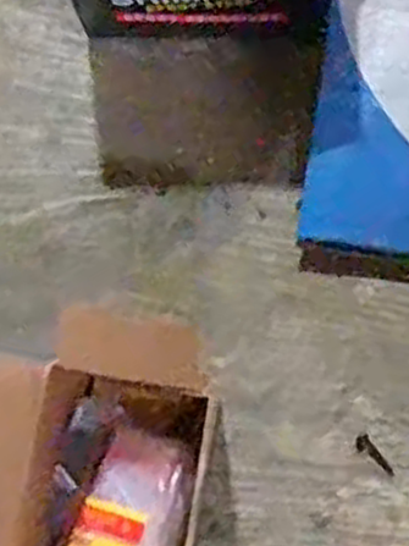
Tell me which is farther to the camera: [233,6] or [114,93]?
[114,93]

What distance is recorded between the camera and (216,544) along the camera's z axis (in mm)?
479

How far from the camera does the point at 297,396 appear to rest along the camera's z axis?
48.3 centimetres

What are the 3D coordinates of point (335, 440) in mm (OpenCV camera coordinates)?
(64, 81, 480)

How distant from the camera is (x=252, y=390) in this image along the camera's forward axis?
1.591ft

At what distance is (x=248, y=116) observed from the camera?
1.655 ft

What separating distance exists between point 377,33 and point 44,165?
0.19m

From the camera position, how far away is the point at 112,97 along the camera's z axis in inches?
20.33

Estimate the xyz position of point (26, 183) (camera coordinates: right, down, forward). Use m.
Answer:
(-0.093, -0.047, 0.511)

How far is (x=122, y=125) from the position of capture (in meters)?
0.51

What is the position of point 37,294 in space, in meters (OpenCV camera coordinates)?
(-0.083, 0.010, 0.498)

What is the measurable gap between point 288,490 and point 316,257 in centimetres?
11.3

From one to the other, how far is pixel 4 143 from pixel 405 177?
0.696 ft

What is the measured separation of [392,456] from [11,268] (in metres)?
0.21

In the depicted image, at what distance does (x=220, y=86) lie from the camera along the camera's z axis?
0.51 m

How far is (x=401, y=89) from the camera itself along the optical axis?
0.49 m

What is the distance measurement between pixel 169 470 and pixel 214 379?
0.05m

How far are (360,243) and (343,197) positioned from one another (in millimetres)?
25

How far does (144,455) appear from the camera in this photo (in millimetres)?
458
